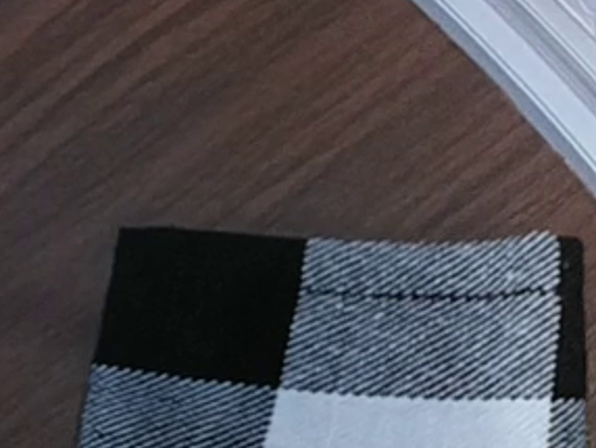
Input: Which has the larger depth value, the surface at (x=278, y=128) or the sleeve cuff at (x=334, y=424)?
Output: surface at (x=278, y=128)
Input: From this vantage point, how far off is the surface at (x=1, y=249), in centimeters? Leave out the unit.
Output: 11.7
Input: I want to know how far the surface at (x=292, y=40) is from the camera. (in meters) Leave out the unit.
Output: 0.130
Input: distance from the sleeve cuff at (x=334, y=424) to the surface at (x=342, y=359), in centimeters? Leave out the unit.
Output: 0.9
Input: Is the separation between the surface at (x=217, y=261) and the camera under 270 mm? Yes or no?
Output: yes
